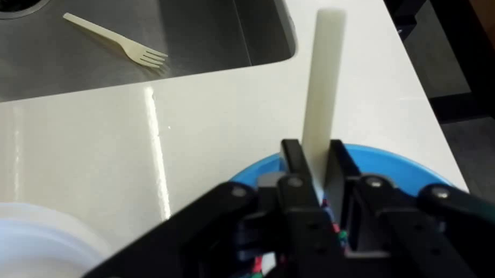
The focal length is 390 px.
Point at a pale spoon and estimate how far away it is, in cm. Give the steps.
Location: (325, 66)
Endpoints: (307, 94), (335, 98)
Apparent size = sqrt((335 - 307)^2 + (98 - 94)^2) = 28 px
Physical size: about 1.1 cm
Depth = focal length * physical size / apparent size = 390 * 1.1 / 28 = 15.3 cm
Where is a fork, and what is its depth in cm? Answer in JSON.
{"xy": [123, 45], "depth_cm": 48.3}
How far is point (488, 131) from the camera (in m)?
1.330
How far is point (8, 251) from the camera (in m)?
0.211
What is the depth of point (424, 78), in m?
1.344
